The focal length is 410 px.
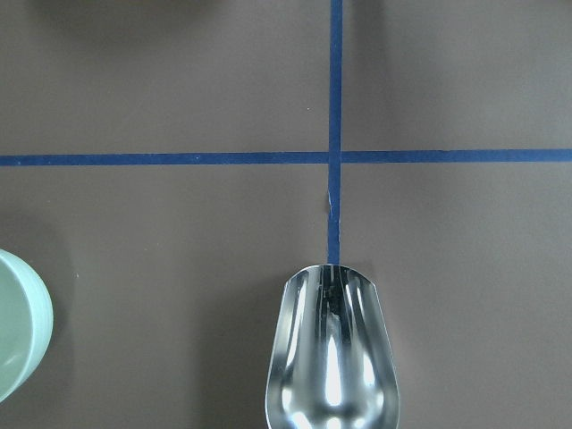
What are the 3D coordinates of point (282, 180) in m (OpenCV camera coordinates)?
(-0.004, -0.027, 0.352)

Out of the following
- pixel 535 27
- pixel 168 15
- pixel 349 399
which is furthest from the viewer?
pixel 168 15

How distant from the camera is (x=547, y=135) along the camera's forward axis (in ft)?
1.076

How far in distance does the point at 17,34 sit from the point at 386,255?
39.4 cm

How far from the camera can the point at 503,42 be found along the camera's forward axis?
1.098 feet

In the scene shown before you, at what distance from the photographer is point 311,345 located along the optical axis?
32.0 centimetres

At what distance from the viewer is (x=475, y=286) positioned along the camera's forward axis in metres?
0.330

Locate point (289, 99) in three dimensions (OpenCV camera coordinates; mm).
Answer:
(2, -97, 353)

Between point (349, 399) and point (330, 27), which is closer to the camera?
point (349, 399)

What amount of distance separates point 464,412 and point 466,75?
0.890ft

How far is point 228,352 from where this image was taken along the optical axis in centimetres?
35.1

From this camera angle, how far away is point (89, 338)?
366 millimetres

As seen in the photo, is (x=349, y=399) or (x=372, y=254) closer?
(x=349, y=399)

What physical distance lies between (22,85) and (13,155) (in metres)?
0.066

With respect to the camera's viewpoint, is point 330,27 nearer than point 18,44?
Yes

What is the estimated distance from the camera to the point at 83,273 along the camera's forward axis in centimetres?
36.9

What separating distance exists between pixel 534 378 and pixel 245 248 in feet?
0.827

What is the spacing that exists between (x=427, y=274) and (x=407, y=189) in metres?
0.072

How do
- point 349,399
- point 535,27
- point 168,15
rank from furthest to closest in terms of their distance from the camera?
point 168,15
point 535,27
point 349,399

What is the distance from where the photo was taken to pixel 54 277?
1.222 ft

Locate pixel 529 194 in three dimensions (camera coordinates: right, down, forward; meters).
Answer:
(0.193, -0.015, 0.328)

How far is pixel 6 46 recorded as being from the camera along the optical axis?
1.268 feet

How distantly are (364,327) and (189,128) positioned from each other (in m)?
0.223
